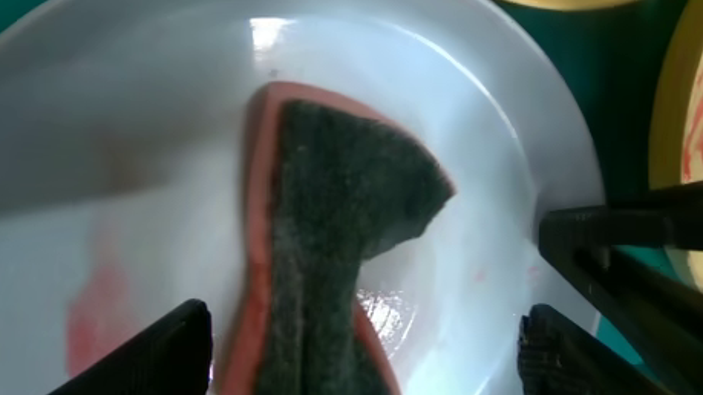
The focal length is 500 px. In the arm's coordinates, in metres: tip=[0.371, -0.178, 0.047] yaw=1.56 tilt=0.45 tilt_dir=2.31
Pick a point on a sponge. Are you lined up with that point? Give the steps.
Sponge: at (351, 189)
Where the gripper would land: (335, 287)
Error right in the image ≈ 0.004 m
Error up in the image ≈ 0.023 m
Image right, in the arm's axes = (cos(yaw), sin(yaw)) = (cos(1.56), sin(1.56)) = (0.011, 1.000)
Image up, in the arm's axes = (-sin(yaw), cos(yaw)) = (-1.000, 0.011)
Move = error right · image right + error up · image up = 0.004 · (0.011, 1.000) + 0.023 · (-1.000, 0.011) = (-0.023, 0.004) m
Goal = tip + move = (0.371, -0.178) + (-0.023, 0.004) = (0.348, -0.174) m
Distance to move = √((-0.023)² + 0.004²) = 0.023 m
Lined up (within 0.02 m)? 0.023 ≥ 0.02, so no
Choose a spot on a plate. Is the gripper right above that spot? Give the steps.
Plate: at (57, 189)
Where the gripper would land: (335, 287)
Error right in the image ≈ -0.060 m
Error up in the image ≈ 0.020 m
Image right, in the arm's axes = (cos(yaw), sin(yaw)) = (cos(1.56), sin(1.56)) = (0.011, 1.000)
Image up, in the arm's axes = (-sin(yaw), cos(yaw)) = (-1.000, 0.011)
Move = error right · image right + error up · image up = -0.060 · (0.011, 1.000) + 0.020 · (-1.000, 0.011) = (-0.021, -0.060) m
Goal = tip + move = (0.371, -0.178) + (-0.021, -0.060) = (0.350, -0.238) m
Distance to move = √((-0.021)² + (-0.060)²) = 0.064 m
Lined up (within 0.02 m)? 0.064 ≥ 0.02, so no
